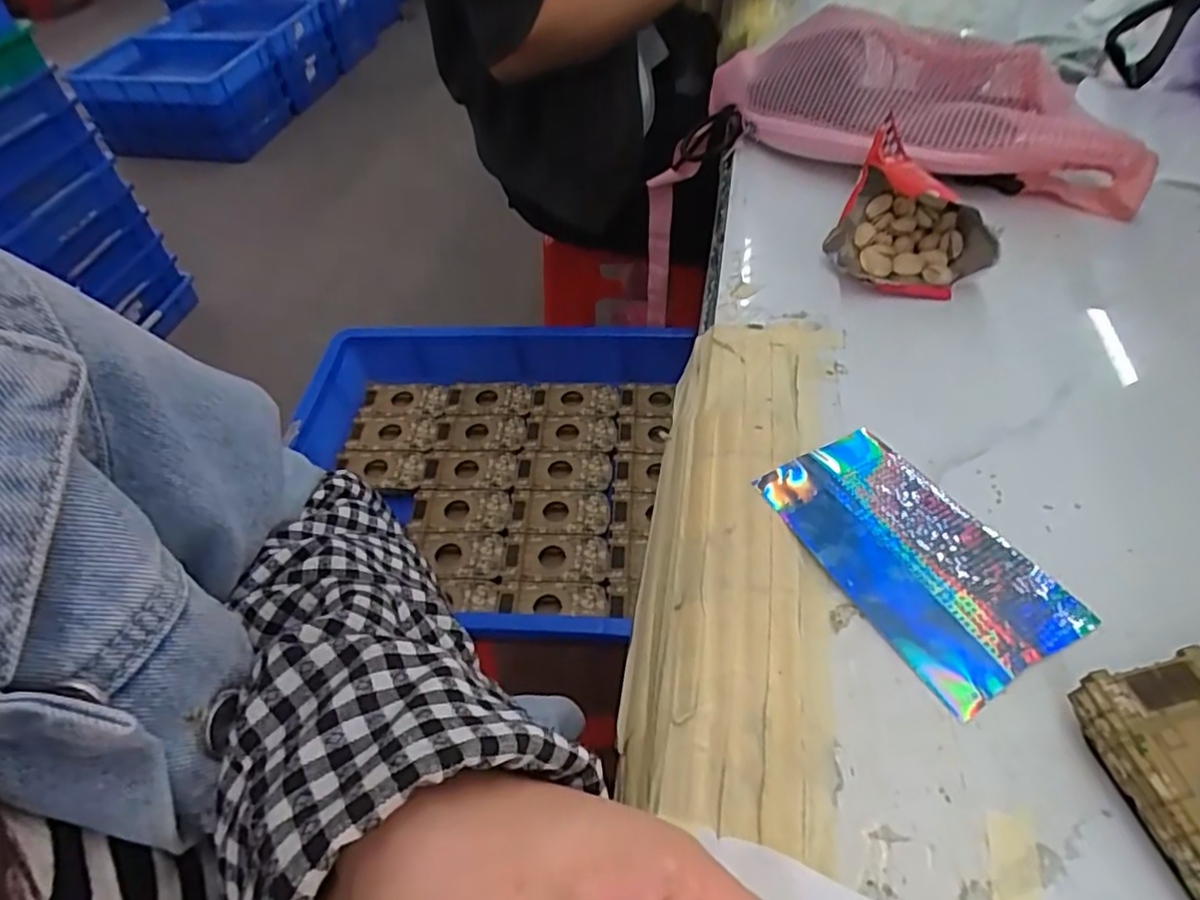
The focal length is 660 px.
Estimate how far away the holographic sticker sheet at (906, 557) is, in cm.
28.6
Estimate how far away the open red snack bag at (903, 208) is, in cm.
40.6
